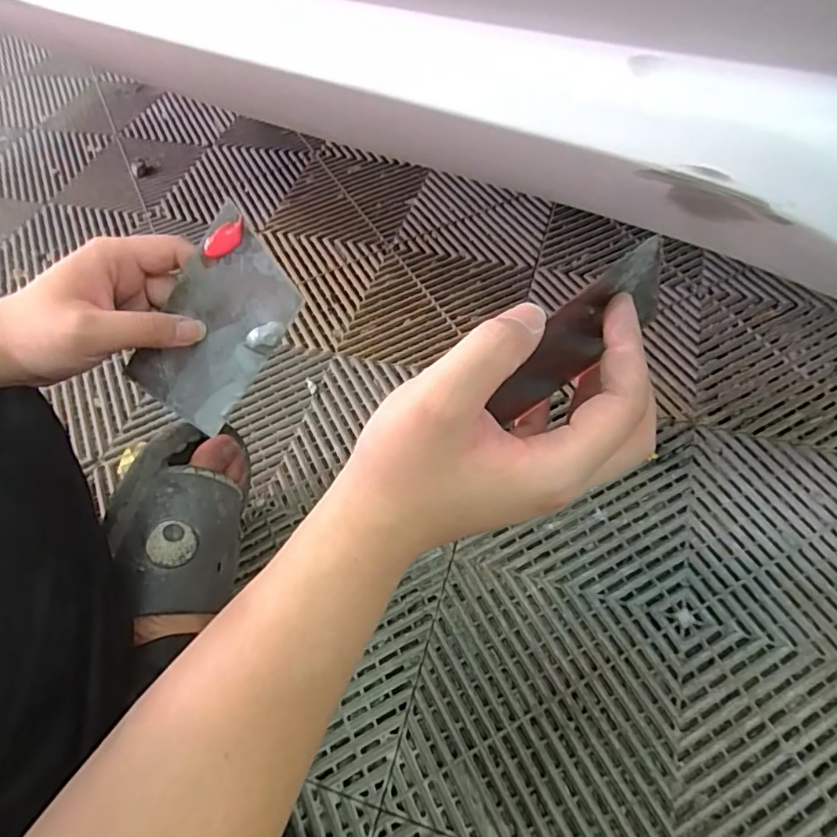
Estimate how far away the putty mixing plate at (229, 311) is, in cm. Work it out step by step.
Endpoints: (268, 249), (165, 407)
Real span ≈ 12.3 cm
Span in pixels = √((268 − 165)² + (407 − 249)²) = 189 px
Focal length ≈ 560 px
Distance = focal length × real span / span in pixels = 560 × 12.3 / 189 = 36.4 cm
